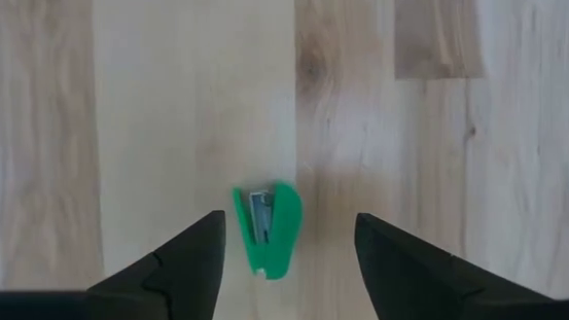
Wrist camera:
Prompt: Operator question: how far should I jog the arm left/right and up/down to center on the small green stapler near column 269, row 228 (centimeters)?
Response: left by 0.7 cm and down by 1.5 cm

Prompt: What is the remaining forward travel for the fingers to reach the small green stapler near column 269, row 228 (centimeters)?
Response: 2.2 cm

